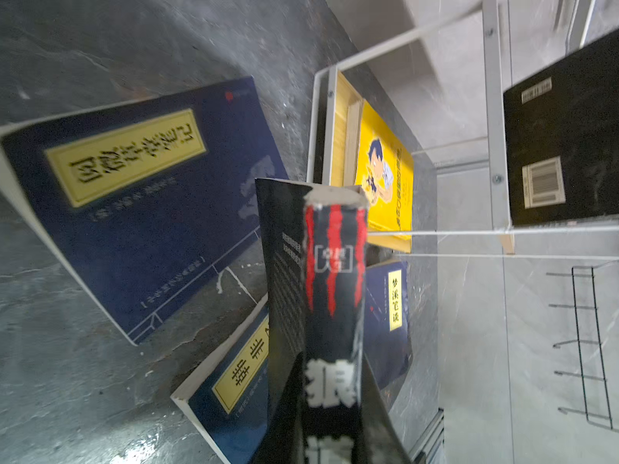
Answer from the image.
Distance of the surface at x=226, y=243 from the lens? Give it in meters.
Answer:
0.230m
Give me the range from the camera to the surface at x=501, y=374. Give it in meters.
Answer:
0.711m
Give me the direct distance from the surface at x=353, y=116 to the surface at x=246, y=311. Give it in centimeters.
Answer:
25.1cm
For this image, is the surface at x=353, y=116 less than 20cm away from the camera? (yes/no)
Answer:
No
